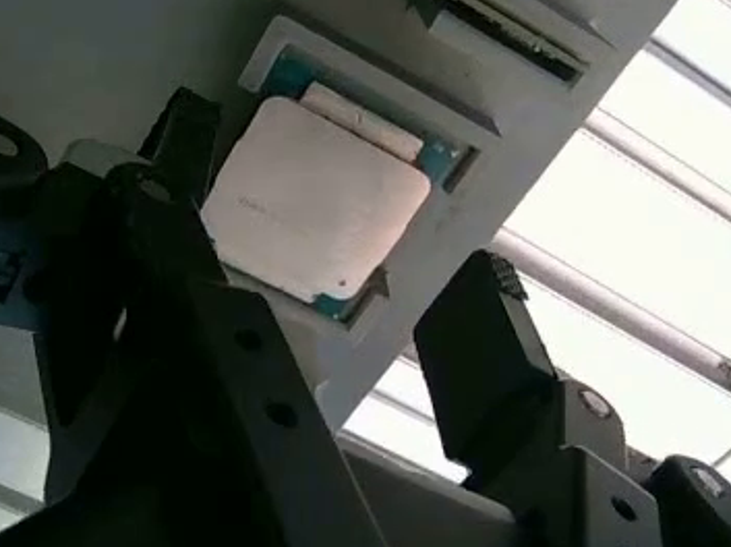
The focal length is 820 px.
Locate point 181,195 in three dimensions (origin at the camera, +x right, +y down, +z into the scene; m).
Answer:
(-0.026, -0.011, 0.114)

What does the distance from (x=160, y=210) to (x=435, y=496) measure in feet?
0.17

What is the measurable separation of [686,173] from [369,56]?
8.6 cm

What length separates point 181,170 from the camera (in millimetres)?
126

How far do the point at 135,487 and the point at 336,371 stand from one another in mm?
153

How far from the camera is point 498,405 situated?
130 millimetres

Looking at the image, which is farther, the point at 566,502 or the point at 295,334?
the point at 295,334

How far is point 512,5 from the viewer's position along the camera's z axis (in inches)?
6.11

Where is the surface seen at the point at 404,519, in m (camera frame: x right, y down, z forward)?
(0.004, 0.025, 0.087)

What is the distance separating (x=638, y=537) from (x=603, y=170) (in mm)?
127

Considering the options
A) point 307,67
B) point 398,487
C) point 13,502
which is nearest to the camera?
point 398,487

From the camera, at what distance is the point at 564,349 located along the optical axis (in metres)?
0.24

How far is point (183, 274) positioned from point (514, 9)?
3.59 inches

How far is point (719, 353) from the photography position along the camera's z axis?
0.24 meters

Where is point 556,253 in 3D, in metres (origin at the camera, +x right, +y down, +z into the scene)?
(0.049, -0.005, 0.219)

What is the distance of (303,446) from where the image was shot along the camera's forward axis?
78 millimetres

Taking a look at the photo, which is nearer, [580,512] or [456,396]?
[580,512]

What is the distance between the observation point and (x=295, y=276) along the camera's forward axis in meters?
0.20

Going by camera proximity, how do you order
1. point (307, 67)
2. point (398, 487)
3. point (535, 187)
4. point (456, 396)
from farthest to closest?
point (535, 187) > point (307, 67) > point (456, 396) > point (398, 487)

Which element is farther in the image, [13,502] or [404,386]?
[13,502]

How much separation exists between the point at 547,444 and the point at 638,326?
13.2 cm

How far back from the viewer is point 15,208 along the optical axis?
0.329 feet

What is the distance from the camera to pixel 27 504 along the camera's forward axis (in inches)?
10.28
